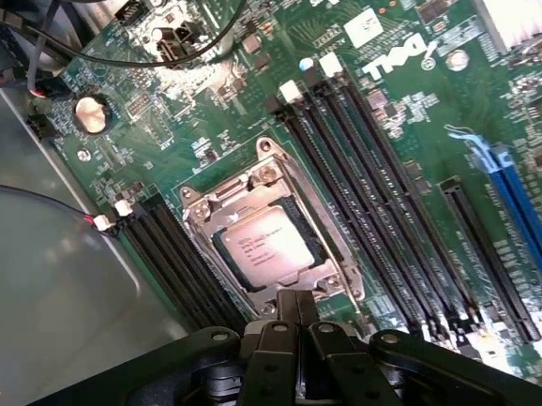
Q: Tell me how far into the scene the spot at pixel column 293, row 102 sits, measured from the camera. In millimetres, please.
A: 164
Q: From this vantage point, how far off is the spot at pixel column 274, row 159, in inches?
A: 7.3
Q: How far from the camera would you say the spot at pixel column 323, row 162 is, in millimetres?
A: 181
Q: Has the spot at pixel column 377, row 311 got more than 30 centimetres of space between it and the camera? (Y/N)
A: N.
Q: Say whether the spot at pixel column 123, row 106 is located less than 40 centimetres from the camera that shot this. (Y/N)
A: Y.
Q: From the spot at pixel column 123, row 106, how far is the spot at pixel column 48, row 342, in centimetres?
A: 12.9
